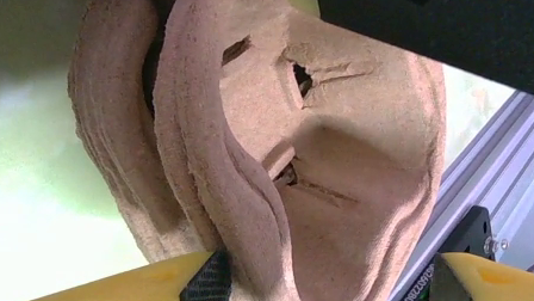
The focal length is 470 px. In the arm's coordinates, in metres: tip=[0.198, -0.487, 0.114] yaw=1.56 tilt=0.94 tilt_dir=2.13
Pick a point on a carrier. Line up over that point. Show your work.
Carrier: pixel (300, 148)
Going straight down, the gripper lands at: (297, 235)
Offset right in the picture ≈ 0.048 m
Offset up in the picture ≈ 0.008 m
Picture right, in the arm's axes = (cos(yaw), sin(yaw)) = (cos(1.56), sin(1.56)) = (0.011, 1.000)
Picture up, in the arm's axes = (-sin(yaw), cos(yaw)) = (-1.000, 0.011)
Move = offset right × picture right + offset up × picture up = 0.048 × (0.011, 1.000) + 0.008 × (-1.000, 0.011) = (-0.007, 0.048) m
New position = tip + move = (0.198, -0.487) + (-0.007, 0.048) = (0.191, -0.439) m
Distance to move = √((-0.007)² + 0.048²) = 0.049 m
Lined up already (within 0.02 m)? 0.049 ≥ 0.02, so no
